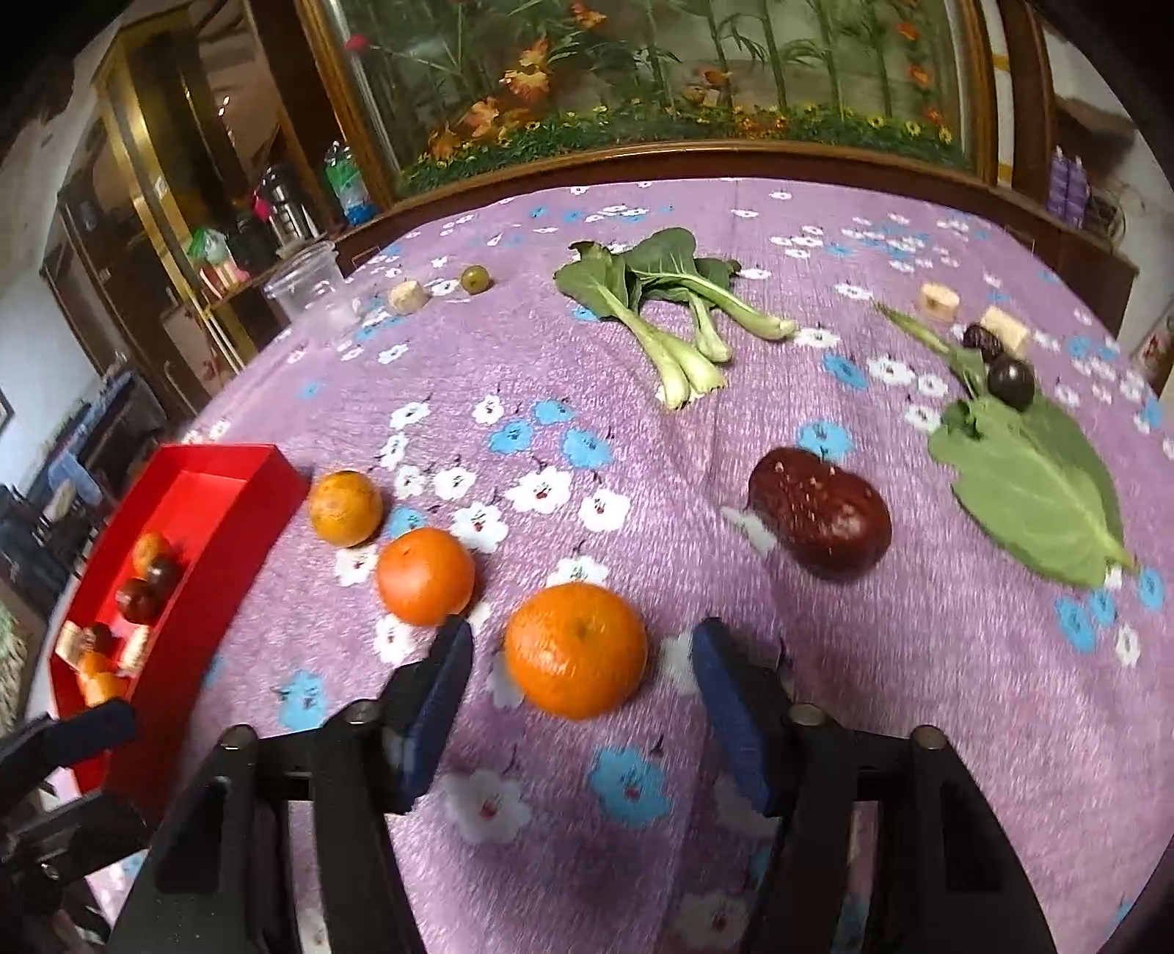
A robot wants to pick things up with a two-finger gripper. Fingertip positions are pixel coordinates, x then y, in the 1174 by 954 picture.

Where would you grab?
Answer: [[311, 561], [398, 476]]

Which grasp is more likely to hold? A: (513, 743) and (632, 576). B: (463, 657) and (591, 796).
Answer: A

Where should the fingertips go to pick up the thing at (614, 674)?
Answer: [[497, 716], [670, 605]]

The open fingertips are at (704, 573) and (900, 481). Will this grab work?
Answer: No

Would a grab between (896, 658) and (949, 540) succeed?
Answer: No

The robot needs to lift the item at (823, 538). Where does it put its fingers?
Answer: [[743, 445], [895, 621]]

